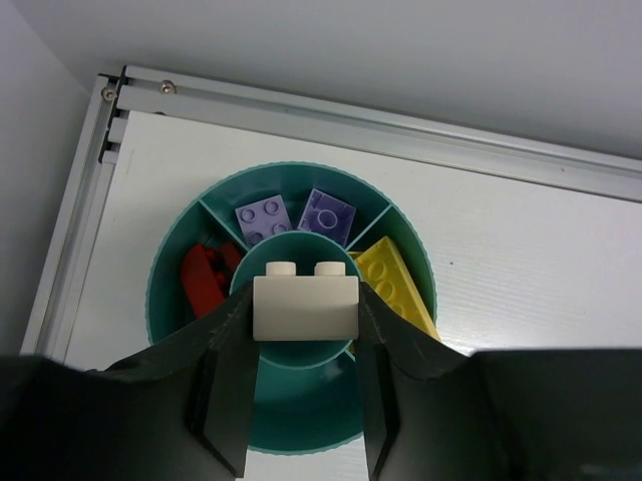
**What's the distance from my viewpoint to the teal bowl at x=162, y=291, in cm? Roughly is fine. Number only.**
21

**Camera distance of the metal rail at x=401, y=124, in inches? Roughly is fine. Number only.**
14

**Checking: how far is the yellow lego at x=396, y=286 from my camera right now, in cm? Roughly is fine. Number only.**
22

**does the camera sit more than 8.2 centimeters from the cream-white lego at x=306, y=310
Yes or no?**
yes

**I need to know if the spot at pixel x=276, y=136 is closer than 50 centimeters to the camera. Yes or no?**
yes

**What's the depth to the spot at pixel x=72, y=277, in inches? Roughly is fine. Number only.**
12

